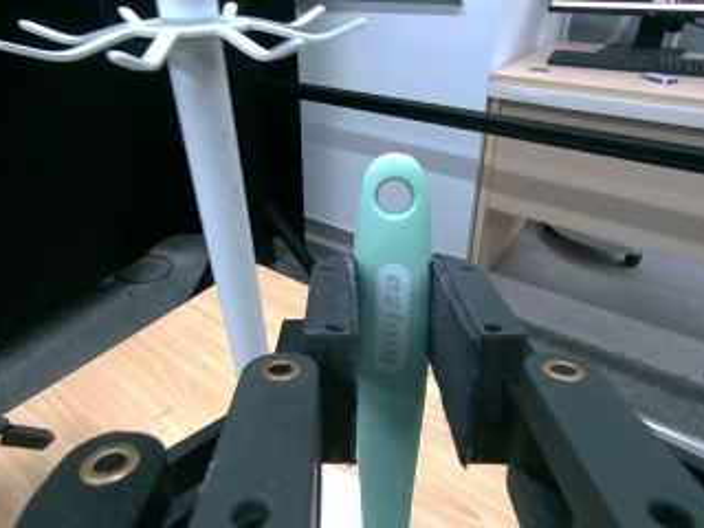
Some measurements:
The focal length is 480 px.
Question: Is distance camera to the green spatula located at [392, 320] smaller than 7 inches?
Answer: Yep

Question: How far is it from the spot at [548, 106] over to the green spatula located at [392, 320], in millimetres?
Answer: 1296

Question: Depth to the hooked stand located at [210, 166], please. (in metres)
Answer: 0.173

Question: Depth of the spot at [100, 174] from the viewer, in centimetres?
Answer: 143.7

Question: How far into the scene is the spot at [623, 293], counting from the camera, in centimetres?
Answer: 165.2

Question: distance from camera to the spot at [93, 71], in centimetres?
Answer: 131.5

